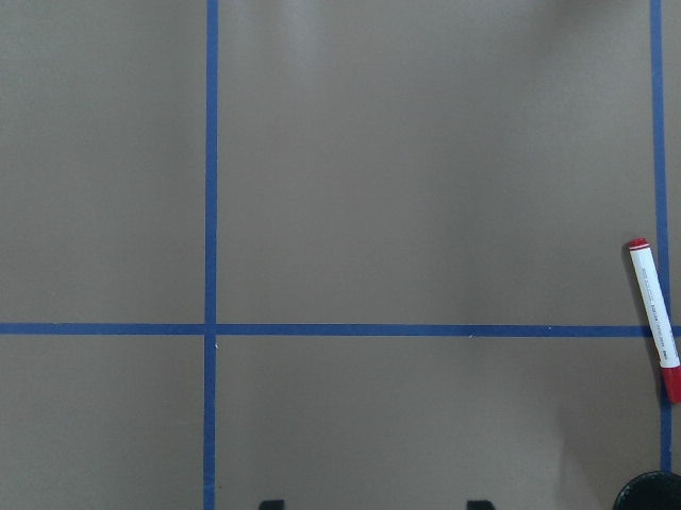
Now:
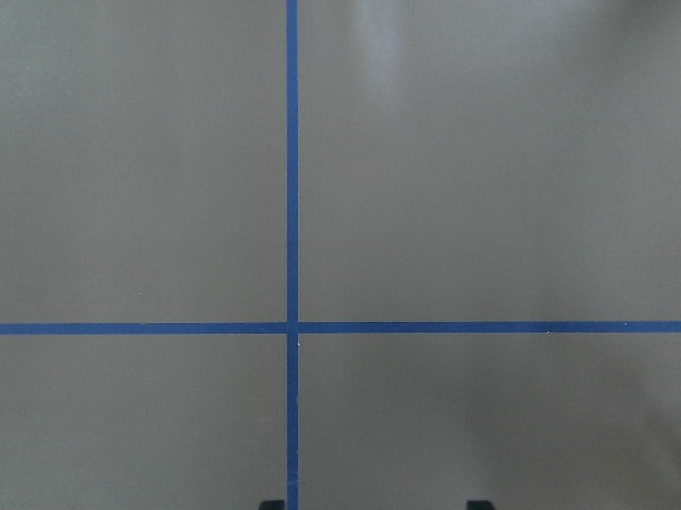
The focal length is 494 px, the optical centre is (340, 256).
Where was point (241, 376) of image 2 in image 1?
[157, 378]
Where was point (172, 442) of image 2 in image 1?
[86, 445]
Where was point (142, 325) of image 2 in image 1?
[55, 325]
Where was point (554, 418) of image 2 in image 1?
[476, 422]
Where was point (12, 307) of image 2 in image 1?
out of view
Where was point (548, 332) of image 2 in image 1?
[471, 335]
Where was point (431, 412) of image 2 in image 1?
[351, 416]
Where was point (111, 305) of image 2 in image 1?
[23, 304]
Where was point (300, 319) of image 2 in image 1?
[218, 320]
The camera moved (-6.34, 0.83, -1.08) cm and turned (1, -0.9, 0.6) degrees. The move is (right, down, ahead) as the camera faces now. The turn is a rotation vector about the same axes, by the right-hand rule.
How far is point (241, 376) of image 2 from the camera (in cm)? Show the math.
In image 1: (157, 378)
Lens distortion: small
With the camera's turn undone = (157, 378) rotated by (-1, 0.9, -0.6) degrees = (166, 388)
Parallax in x = 166 - 241 = -75 px
Pixels from centre = 166 - 340 = -174 px
Depth = (focal length × move right - pixels from centre × move ahead) / parallax = (494 × (-6.34) - (-174) × (-1.08)) / (-75) = (-3131.96 - 187.92) / (-75) = -3319.88 / (-75) = 44.3 cm
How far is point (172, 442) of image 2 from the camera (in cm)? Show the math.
In image 1: (86, 445)
Lens distortion: small
With the camera's turn undone = (86, 445) rotated by (-1, 0.9, -0.6) degrees = (96, 456)
Parallax in x = 96 - 172 = -76 px
Pixels from centre = 96 - 340 = -244 px
Depth = (focal length × move right - pixels from centre × move ahead) / parallax = (494 × (-6.34) - (-244) × (-1.08)) / (-76) = (-3131.96 - 263.52) / (-76) = -3395.48 / (-76) = 44.7 cm
